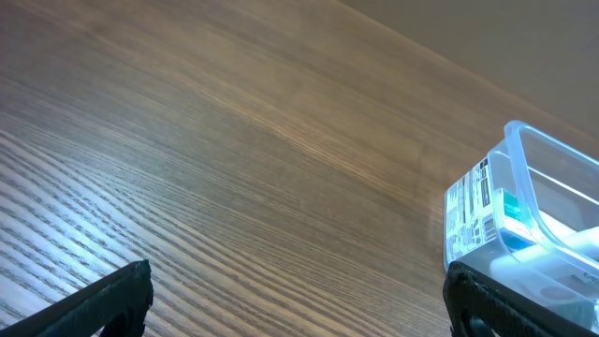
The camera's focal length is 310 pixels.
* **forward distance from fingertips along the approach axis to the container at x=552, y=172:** 0.179 m.
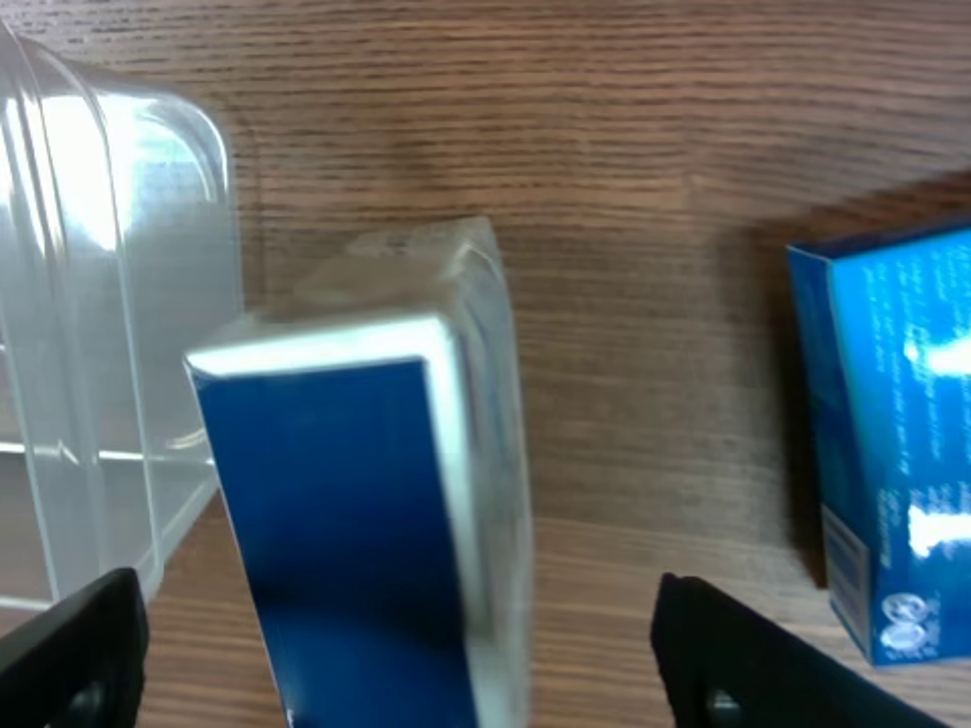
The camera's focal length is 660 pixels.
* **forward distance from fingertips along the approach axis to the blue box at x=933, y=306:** 0.060 m.
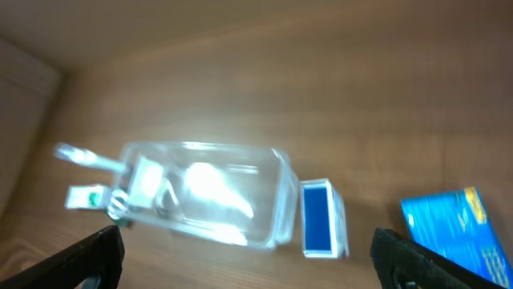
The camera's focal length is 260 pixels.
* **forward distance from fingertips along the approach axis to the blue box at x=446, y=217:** 0.171 m.
